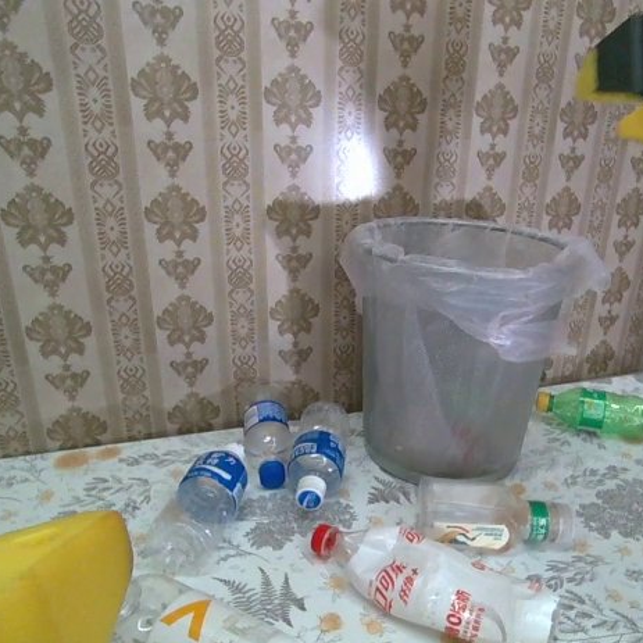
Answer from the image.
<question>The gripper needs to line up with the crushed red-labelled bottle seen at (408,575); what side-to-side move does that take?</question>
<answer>Right by 1.6 centimetres.</answer>
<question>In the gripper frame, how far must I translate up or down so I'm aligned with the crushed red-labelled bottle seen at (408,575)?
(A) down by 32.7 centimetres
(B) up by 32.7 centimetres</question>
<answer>A</answer>
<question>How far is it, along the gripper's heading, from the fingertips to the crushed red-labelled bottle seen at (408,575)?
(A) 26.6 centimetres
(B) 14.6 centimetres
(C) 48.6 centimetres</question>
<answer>A</answer>
